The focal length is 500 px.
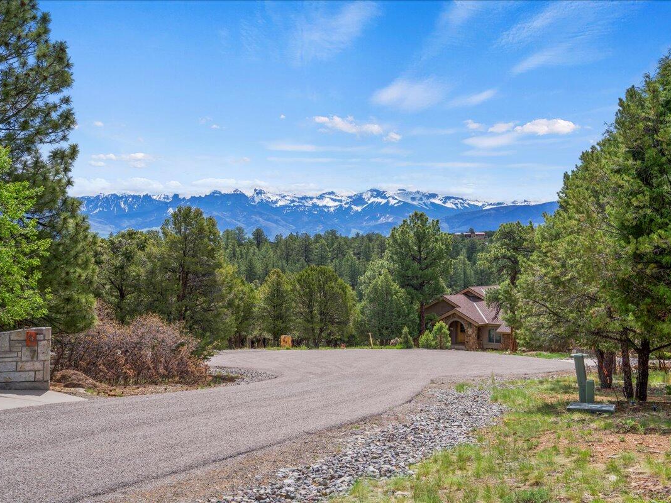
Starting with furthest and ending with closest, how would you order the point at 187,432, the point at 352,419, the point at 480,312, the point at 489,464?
1. the point at 480,312
2. the point at 352,419
3. the point at 187,432
4. the point at 489,464

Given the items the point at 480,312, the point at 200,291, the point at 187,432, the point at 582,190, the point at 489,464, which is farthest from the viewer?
the point at 480,312

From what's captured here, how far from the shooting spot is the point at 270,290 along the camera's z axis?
54.0 metres

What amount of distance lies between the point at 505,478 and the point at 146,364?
12979 millimetres

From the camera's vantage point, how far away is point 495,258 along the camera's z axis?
39.7 m

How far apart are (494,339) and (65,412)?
4502cm

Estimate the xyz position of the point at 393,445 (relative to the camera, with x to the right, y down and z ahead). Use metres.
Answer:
(1.11, 3.66, 9.46)

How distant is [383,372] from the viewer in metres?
20.6

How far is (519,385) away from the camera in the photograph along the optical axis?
17957 mm

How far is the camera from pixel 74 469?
7537 mm

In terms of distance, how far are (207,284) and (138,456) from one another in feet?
50.3

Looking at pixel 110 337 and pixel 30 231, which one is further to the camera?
pixel 110 337

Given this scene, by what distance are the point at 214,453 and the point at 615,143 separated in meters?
11.1

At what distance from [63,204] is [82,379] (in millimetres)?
5020

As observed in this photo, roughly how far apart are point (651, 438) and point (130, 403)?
35.3 feet

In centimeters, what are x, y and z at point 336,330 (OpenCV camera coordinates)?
(8, 769, 4899)

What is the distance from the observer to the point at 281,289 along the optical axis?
54.4m

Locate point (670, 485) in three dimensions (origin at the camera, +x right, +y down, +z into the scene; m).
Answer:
(3.95, 2.77, 5.81)

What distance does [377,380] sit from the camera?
18101mm

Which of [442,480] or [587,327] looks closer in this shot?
[442,480]

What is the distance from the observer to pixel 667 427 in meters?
9.09

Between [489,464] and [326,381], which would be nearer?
[489,464]

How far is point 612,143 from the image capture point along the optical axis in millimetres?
12484
